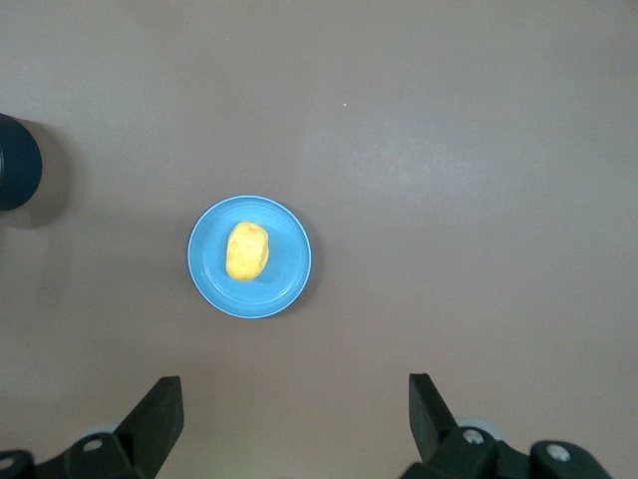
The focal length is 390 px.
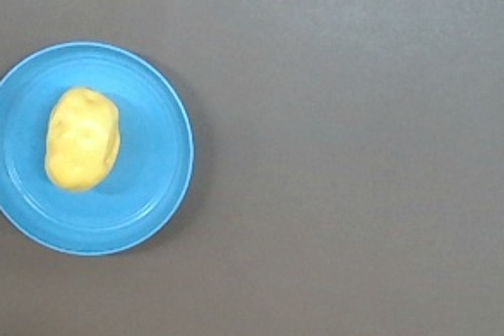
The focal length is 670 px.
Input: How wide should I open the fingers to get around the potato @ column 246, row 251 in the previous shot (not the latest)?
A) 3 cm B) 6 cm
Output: B) 6 cm
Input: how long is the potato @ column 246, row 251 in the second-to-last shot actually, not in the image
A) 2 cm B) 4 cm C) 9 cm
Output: C) 9 cm
